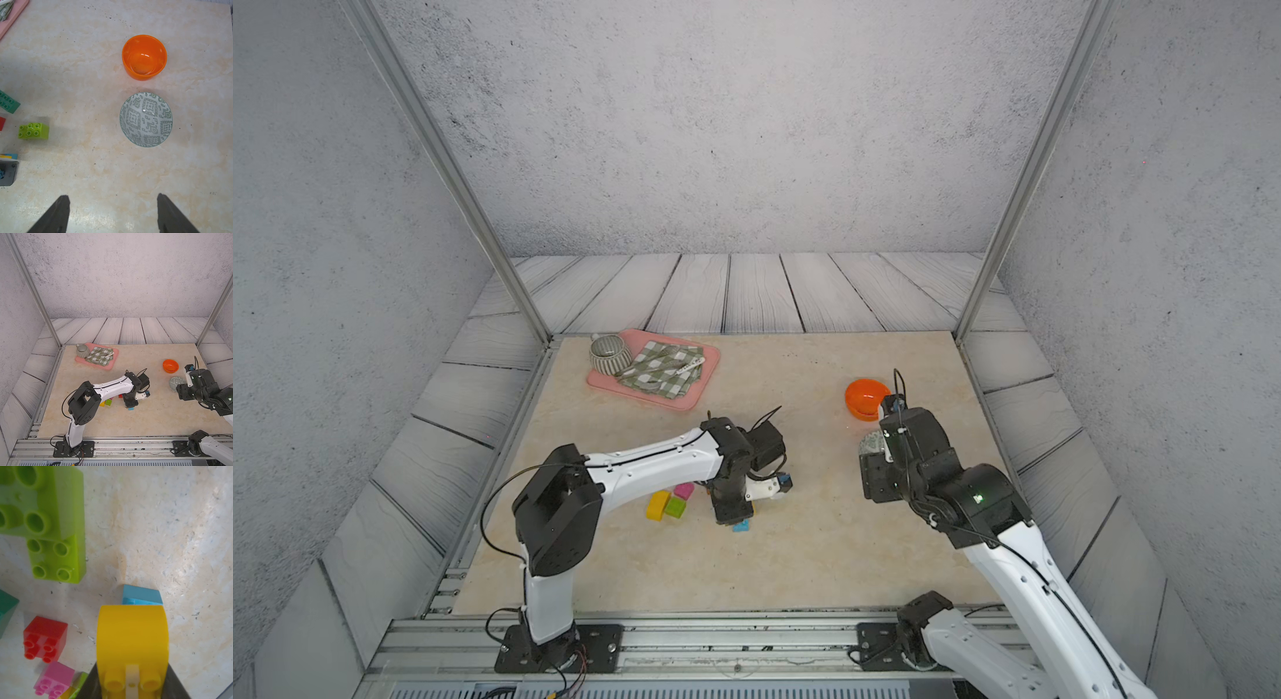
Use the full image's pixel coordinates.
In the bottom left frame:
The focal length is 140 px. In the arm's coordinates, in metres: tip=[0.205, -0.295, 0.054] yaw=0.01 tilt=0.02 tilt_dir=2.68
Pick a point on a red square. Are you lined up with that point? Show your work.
Red square: pixel (45, 635)
Where the gripper would land: (128, 617)
Gap right in the image ≈ -0.074 m
Gap up in the image ≈ -0.005 m
Image right, in the arm's axes = (cos(yaw), sin(yaw)) = (cos(0.01), sin(0.01)) = (1.000, 0.010)
Image up, in the arm's axes = (-sin(yaw), cos(yaw)) = (-0.010, 1.000)
Move = gap right × image right + gap up × image up = -0.074 × (1.000, 0.010) + (-0.005) × (-0.010, 1.000) = (-0.074, -0.006) m
New position = tip + move = (0.205, -0.295) + (-0.074, -0.006) = (0.131, -0.301) m
Length of the move = √((-0.074)² + (-0.006)²) = 0.074 m
Lined up (within 0.02 m)? 0.074 ≥ 0.02, so no
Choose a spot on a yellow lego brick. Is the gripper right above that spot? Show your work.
Yellow lego brick: pixel (132, 640)
Where the gripper would land: (128, 617)
Gap right in the image ≈ 0.002 m
Gap up in the image ≈ 0.037 m (as if seen from straight overhead; perspective puts the point's pixel below the landing spot)
Image right, in the arm's axes = (cos(yaw), sin(yaw)) = (cos(0.01), sin(0.01)) = (1.000, 0.010)
Image up, in the arm's axes = (-sin(yaw), cos(yaw)) = (-0.010, 1.000)
Move = gap right × image right + gap up × image up = 0.002 × (1.000, 0.010) + 0.037 × (-0.010, 1.000) = (0.002, 0.037) m
New position = tip + move = (0.205, -0.295) + (0.002, 0.037) = (0.207, -0.258) m
Length of the move = √(0.002² + 0.037²) = 0.037 m
Lined up (within 0.02 m)? 0.037 ≥ 0.02, so no
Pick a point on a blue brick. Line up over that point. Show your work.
Blue brick: pixel (141, 594)
Where the gripper would land: (128, 617)
Gap right in the image ≈ 0.010 m
Gap up in the image ≈ 0.031 m
Image right, in the arm's axes = (cos(yaw), sin(yaw)) = (cos(0.01), sin(0.01)) = (1.000, 0.010)
Image up, in the arm's axes = (-sin(yaw), cos(yaw)) = (-0.010, 1.000)
Move = gap right × image right + gap up × image up = 0.010 × (1.000, 0.010) + 0.031 × (-0.010, 1.000) = (0.010, 0.031) m
New position = tip + move = (0.205, -0.295) + (0.010, 0.031) = (0.215, -0.264) m
Length of the move = √(0.010² + 0.031²) = 0.033 m
Lined up before moving (within 0.02 m)? 0.033 ≥ 0.02, so no
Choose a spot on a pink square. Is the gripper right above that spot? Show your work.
Pink square: pixel (54, 678)
Where the gripper would land: (128, 617)
Gap right in the image ≈ -0.084 m
Gap up in the image ≈ -0.071 m
Image right, in the arm's axes = (cos(yaw), sin(yaw)) = (cos(0.01), sin(0.01)) = (1.000, 0.010)
Image up, in the arm's axes = (-sin(yaw), cos(yaw)) = (-0.010, 1.000)
Move = gap right × image right + gap up × image up = -0.084 × (1.000, 0.010) + (-0.071) × (-0.010, 1.000) = (-0.083, -0.072) m
New position = tip + move = (0.205, -0.295) + (-0.083, -0.072) = (0.122, -0.367) m
Length of the move = √((-0.083)² + (-0.072)²) = 0.110 m
Lined up (within 0.02 m)? 0.110 ≥ 0.02, so no
